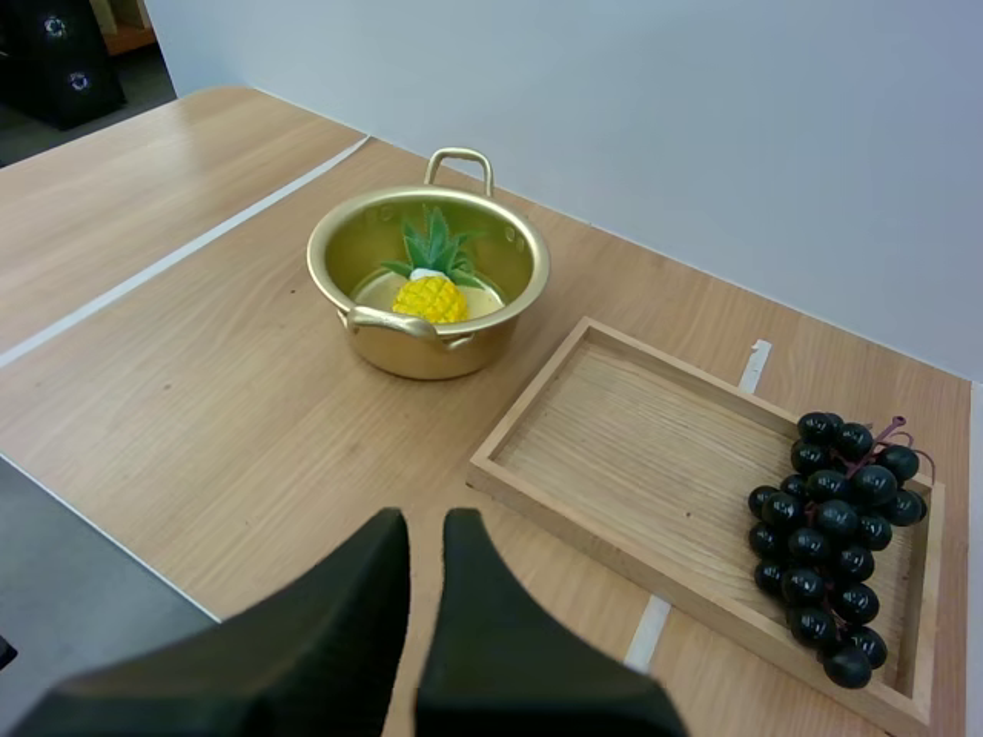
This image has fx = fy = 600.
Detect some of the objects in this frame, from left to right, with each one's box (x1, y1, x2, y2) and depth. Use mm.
- gold metal pot: [307, 147, 550, 379], 443 mm
- yellow toy pineapple: [382, 207, 482, 324], 444 mm
- wooden tray: [468, 319, 943, 735], 389 mm
- black grape bunch: [748, 411, 935, 689], 311 mm

